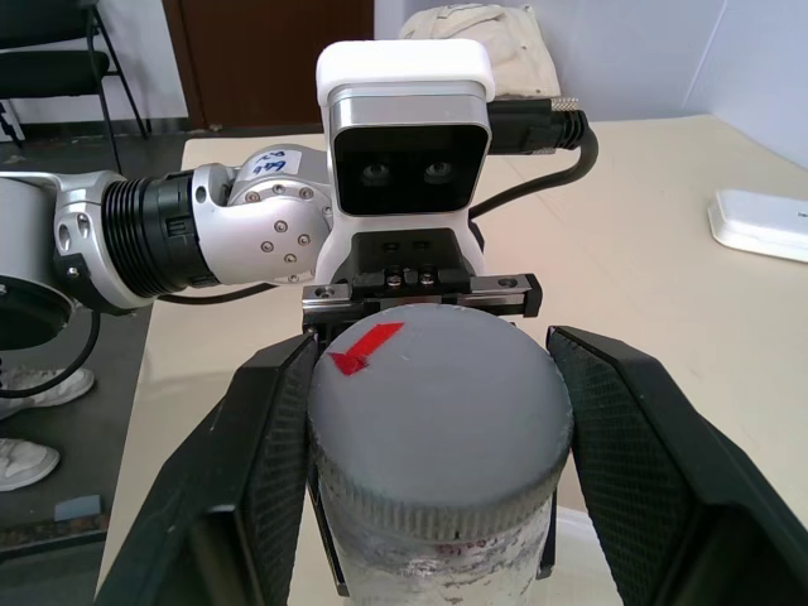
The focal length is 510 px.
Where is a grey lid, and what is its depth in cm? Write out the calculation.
Pixel: (442, 432)
Opposite edges: (312, 422), (571, 422)
Size in pixels = 571 - 312 = 259 px
Real size: about 4.4 cm
Distance = focal length * real size / size in pixels = 510 * 4.4 / 259 = 8.7 cm
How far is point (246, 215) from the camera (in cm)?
22.2
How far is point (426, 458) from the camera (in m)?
0.08
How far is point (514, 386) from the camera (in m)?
0.09
